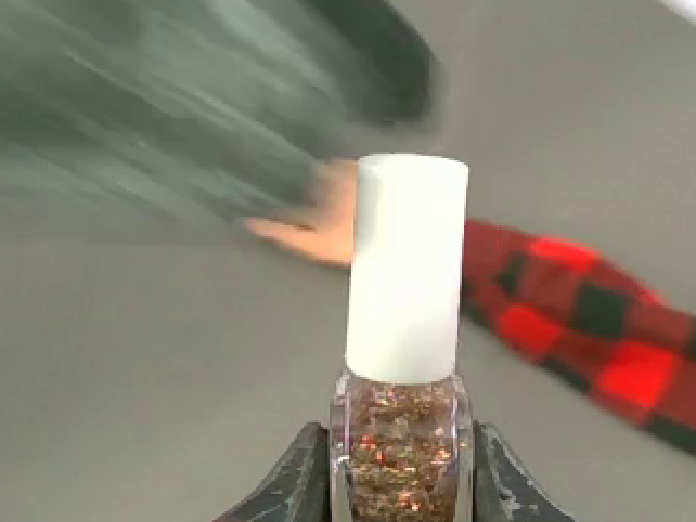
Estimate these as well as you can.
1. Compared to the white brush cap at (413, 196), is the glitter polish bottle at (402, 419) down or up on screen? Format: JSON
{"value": "down"}
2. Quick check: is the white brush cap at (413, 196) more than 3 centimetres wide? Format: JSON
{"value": false}
